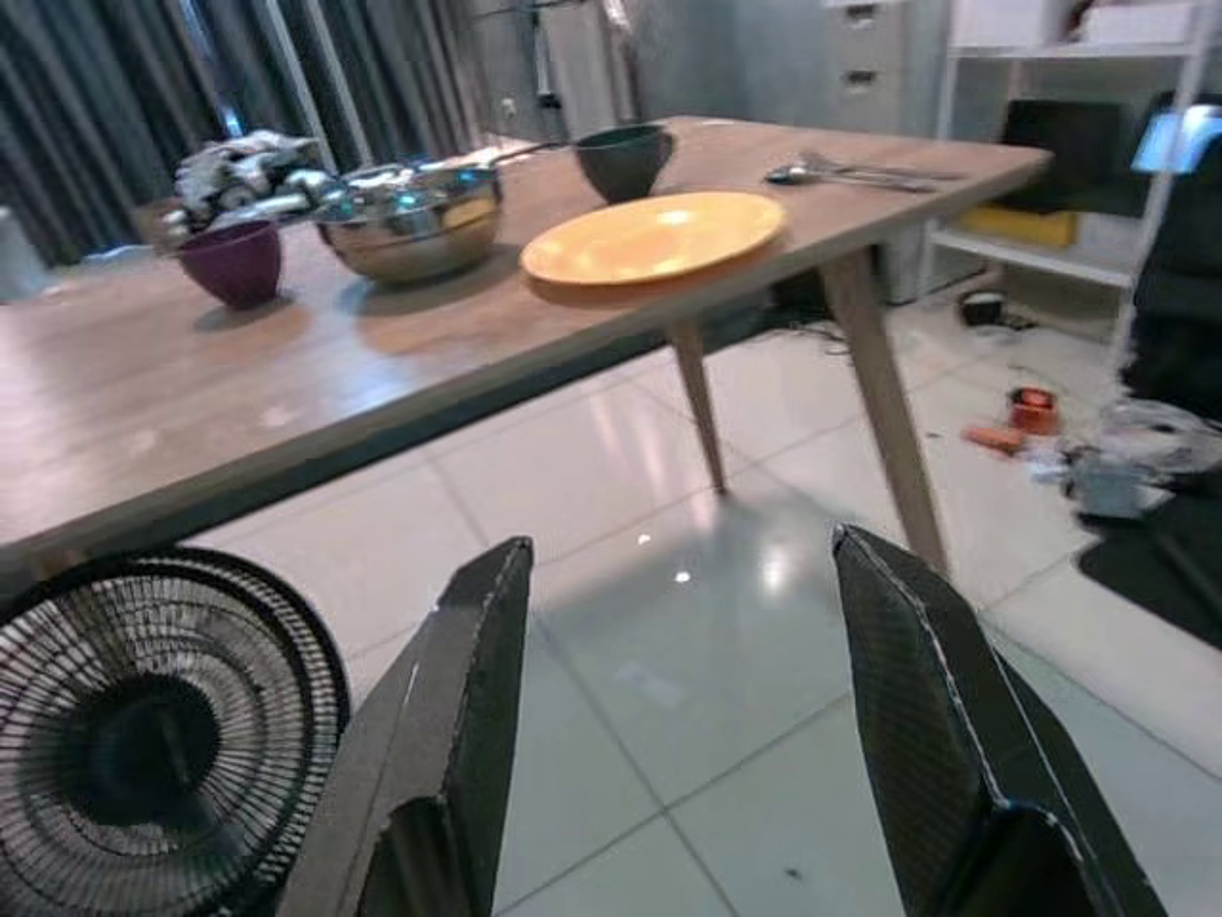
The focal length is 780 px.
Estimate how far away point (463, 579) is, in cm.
9.7
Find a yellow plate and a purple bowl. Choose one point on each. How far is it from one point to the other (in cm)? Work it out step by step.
Yellow plate: pixel (569, 253), depth ~ 62.8 cm
Purple bowl: pixel (231, 262), depth ~ 69.2 cm
Offset across the image ~ 30.6 cm
Depth offset = 69.2 - 62.8 = 6.4 cm
Total distance = sqrt(offset across the image**2 + depth offset**2) = sqrt(30.6**2 + 6.4**2) = 31.3 cm
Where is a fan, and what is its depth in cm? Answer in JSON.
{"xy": [176, 692], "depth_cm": 63.6}
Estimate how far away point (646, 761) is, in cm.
103.4
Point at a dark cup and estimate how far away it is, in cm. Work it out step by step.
Position in the image: (621, 161)
Opposite edges: (586, 173), (673, 152)
Span in the image = sqrt((673 - 586)**2 + (173 - 152)**2) = 89 px
Physical span ~ 8.9 cm
Distance from the camera = focal length * physical span / span in the image = 780 * 8.9 / 89 = 78.0 cm
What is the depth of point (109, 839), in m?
0.602
